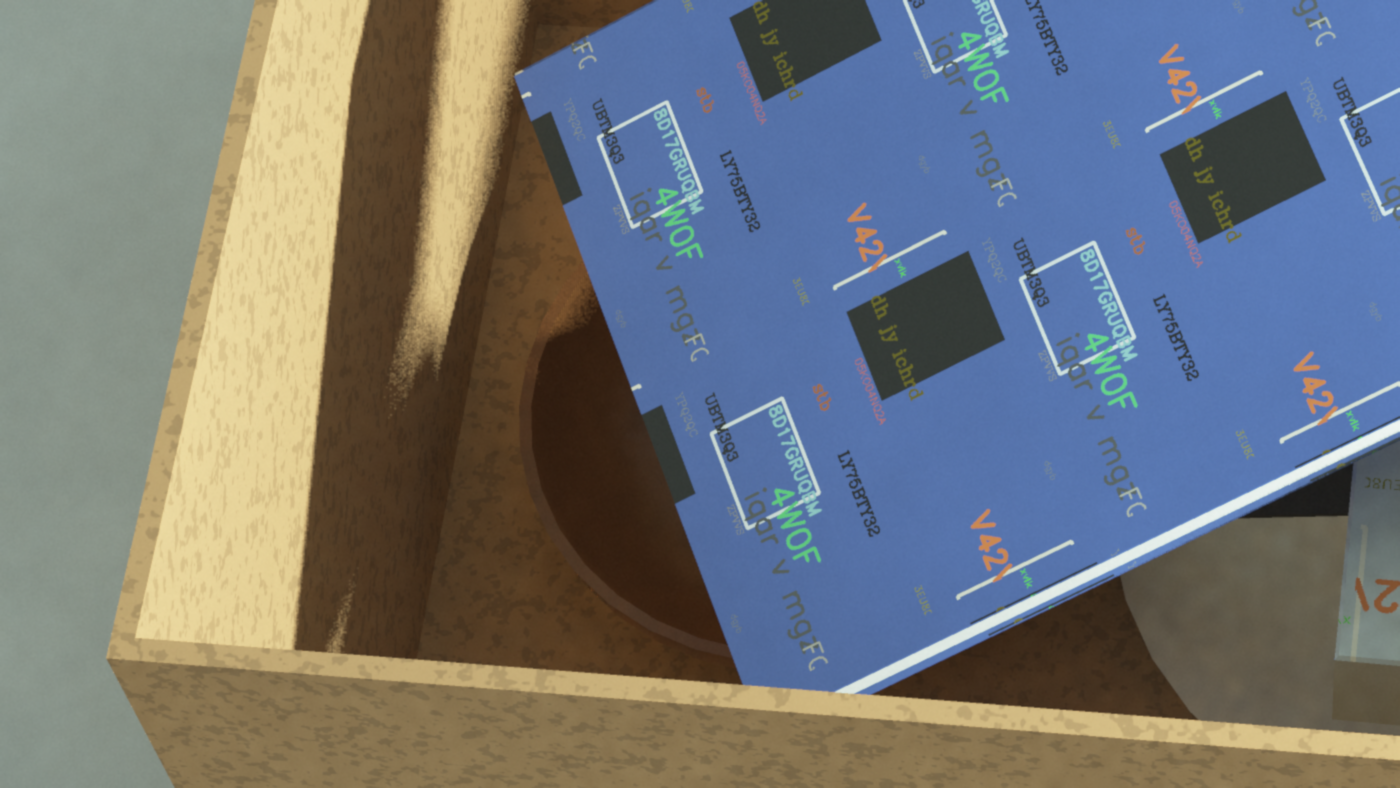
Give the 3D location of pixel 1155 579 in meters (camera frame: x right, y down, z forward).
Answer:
(0.110, 0.045, 1.150)

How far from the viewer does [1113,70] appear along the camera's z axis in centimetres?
100.0

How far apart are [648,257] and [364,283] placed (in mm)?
98

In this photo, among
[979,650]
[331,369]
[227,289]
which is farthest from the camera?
[979,650]

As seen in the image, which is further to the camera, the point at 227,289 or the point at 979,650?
the point at 979,650

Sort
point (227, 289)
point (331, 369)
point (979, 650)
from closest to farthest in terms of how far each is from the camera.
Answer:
point (227, 289)
point (331, 369)
point (979, 650)

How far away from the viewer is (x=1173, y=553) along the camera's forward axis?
1153 millimetres

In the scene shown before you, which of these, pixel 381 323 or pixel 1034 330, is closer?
pixel 1034 330

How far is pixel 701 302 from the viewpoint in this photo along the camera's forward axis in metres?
1.023

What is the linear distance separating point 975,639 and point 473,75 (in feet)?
0.878

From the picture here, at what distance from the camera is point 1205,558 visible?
1.151 metres

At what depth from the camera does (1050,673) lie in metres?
1.153

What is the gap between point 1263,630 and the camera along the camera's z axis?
3.735ft

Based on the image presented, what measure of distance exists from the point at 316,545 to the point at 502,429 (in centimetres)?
13.9

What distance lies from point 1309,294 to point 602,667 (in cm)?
26.3

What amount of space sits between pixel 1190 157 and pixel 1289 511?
4.57 inches

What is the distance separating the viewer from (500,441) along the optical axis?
1.204m

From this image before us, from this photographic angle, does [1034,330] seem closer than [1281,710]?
Yes

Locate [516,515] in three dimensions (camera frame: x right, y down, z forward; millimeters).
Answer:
(-46, 31, 1193)

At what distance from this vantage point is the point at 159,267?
1.250 metres

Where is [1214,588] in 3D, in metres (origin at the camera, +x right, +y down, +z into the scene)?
(0.124, 0.047, 1.147)

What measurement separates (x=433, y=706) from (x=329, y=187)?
0.557 feet

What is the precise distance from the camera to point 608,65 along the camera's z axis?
3.431 ft
